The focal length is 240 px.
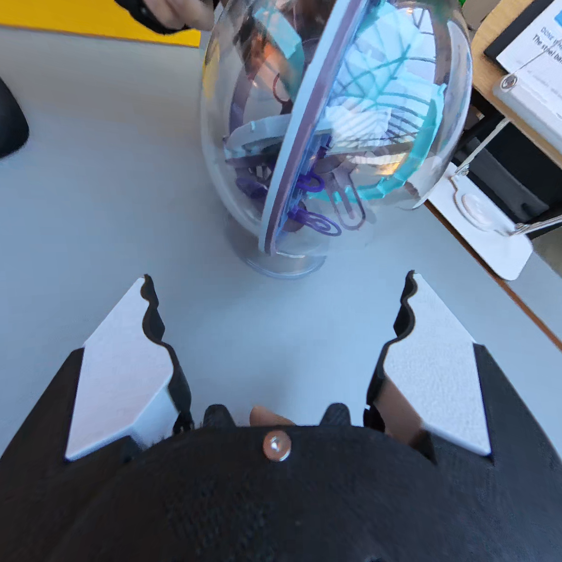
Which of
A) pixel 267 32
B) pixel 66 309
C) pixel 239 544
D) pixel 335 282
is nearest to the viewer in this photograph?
pixel 239 544

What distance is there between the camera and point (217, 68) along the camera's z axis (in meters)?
0.107

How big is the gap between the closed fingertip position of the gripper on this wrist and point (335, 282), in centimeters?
10.3

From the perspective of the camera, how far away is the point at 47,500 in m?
0.046

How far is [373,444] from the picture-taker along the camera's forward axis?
5.0 centimetres

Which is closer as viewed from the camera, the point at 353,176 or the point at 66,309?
the point at 353,176

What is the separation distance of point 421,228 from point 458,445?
33.7 cm

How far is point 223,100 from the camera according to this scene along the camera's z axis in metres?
0.108

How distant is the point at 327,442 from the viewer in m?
0.051

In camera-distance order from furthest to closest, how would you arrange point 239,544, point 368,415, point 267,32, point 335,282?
1. point 335,282
2. point 368,415
3. point 267,32
4. point 239,544

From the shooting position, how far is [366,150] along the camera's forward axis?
0.099m

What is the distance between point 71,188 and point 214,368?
0.182 m

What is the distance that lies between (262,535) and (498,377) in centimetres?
7.3

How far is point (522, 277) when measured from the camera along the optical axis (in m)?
0.367

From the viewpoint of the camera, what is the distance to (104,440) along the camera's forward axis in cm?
5.5

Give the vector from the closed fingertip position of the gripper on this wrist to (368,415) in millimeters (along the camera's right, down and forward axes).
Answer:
(70, 118, 31)

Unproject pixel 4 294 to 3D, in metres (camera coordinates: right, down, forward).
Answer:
(-0.169, 0.008, 0.144)

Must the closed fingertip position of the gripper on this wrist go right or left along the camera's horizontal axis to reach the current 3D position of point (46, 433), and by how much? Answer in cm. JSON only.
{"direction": "left", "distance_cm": 5.4}

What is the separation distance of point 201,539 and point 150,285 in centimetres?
10.1

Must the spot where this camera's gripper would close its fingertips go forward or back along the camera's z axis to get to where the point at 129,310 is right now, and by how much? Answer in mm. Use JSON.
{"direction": "back", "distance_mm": 60}

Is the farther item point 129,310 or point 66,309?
point 66,309

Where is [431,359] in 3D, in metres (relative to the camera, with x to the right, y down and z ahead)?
(0.047, 0.024, 0.073)

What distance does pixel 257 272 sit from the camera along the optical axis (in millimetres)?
212

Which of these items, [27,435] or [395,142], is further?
[395,142]

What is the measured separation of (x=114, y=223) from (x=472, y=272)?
42.1cm

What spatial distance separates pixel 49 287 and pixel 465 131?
136.4cm

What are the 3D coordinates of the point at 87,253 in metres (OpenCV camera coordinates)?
(-0.140, -0.020, 0.171)
